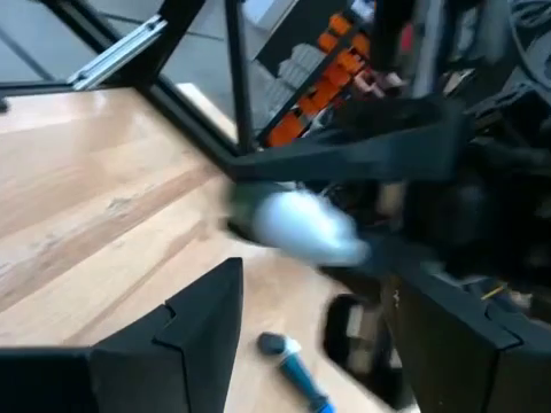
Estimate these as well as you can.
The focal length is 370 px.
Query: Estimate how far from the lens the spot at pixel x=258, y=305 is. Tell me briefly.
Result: I'd estimate 40.5 cm.
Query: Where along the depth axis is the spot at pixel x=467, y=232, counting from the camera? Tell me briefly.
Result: Roughly 14.5 cm.
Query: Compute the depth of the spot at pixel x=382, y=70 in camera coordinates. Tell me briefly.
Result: 17.9 cm or so.
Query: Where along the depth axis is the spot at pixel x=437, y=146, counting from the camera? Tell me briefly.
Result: 13.2 cm, roughly.
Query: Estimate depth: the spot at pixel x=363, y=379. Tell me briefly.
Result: Its depth is about 17.5 cm.
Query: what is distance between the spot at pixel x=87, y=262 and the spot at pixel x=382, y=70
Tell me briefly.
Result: ~26.2 cm
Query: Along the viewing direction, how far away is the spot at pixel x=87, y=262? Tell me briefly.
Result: Looks like 30.1 cm.
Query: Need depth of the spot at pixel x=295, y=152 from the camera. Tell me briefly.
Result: Maybe 12.4 cm.
